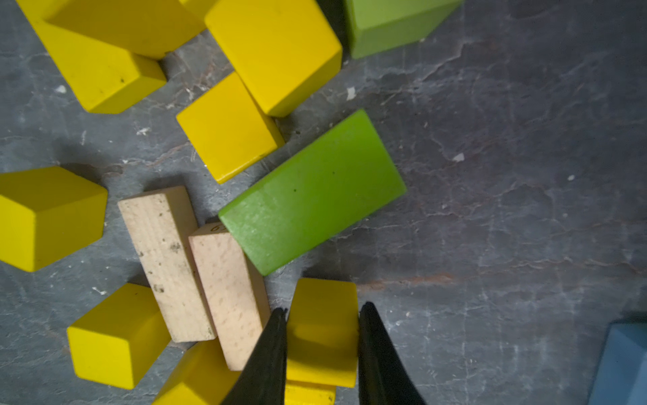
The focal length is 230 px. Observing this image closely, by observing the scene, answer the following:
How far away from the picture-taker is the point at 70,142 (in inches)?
4.39

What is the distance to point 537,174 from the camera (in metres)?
0.098

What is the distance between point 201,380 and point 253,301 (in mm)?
46

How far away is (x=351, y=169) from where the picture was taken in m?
0.076

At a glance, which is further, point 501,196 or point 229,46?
point 501,196

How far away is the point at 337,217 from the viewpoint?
0.266 feet

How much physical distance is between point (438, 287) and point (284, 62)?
119 mm

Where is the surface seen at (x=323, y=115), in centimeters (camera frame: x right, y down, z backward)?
(0.3, -3.3, -9.9)

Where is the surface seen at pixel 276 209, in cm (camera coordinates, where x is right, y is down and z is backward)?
(-1.5, 0.5, -8.2)

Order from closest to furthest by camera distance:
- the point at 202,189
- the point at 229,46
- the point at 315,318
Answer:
the point at 229,46, the point at 315,318, the point at 202,189

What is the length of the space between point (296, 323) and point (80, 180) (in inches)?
4.90

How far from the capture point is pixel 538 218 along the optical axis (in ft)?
0.338

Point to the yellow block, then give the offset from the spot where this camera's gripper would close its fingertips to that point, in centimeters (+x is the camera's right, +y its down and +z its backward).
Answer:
(322, 329), offset (0.1, -0.4, 1.0)

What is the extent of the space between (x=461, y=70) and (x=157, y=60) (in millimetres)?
127

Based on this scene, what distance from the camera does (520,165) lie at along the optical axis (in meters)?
0.098

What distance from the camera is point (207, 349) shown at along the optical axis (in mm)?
123

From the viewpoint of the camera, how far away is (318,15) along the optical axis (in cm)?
6.4

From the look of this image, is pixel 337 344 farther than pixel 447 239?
No
